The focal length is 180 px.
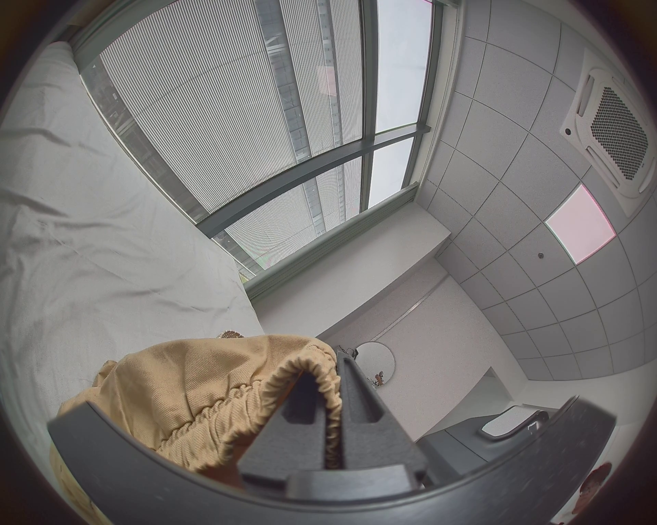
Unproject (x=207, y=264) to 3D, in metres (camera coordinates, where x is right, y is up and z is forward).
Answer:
(-0.717, -0.010, 0.929)

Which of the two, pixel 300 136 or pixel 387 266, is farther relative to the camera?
pixel 387 266

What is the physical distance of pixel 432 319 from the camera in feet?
8.114

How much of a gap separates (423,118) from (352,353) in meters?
3.140

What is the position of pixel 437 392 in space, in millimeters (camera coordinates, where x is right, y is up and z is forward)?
(1651, -1962, 2041)

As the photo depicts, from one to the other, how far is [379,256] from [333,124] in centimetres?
155.1

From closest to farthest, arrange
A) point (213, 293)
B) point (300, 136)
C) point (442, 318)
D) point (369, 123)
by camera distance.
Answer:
point (213, 293)
point (300, 136)
point (369, 123)
point (442, 318)

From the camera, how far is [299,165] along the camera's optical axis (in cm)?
135.5

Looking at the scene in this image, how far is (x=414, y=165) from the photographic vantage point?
2098 mm

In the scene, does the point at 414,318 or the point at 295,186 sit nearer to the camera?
the point at 295,186

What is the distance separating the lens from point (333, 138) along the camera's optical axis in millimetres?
1332

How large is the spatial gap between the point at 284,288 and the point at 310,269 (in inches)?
15.49

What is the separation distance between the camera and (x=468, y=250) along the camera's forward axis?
2063mm

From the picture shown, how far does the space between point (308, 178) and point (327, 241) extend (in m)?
0.833

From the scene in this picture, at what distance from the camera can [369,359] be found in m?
2.373

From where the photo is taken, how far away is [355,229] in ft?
7.192

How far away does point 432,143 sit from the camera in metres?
1.623

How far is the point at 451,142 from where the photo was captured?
1435 millimetres

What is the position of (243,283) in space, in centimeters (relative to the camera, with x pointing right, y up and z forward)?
(-95.1, -23.0, 186.7)

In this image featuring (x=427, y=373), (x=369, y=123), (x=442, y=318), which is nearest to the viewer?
(x=369, y=123)

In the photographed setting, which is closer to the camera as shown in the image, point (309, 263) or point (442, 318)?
point (309, 263)

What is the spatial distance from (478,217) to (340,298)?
6.309 ft

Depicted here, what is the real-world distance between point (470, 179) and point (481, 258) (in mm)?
1080
